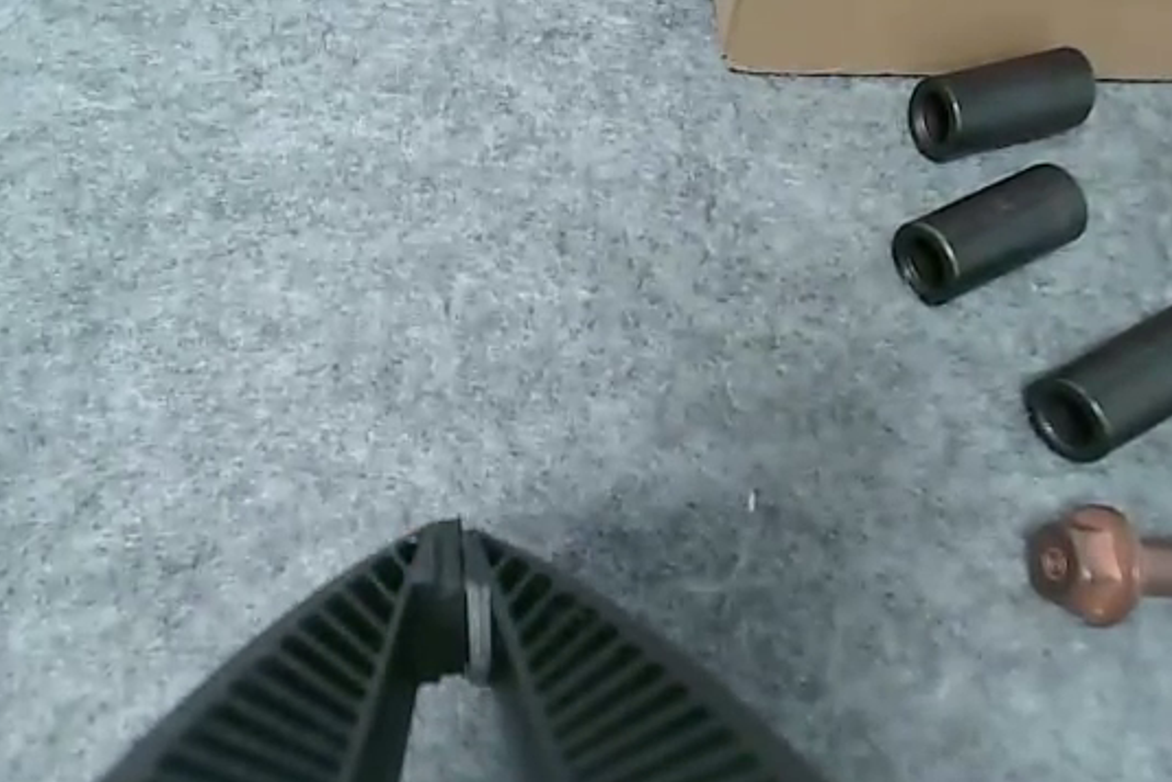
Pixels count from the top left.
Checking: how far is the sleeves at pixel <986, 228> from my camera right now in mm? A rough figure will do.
194
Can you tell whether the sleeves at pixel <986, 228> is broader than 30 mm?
Nope.
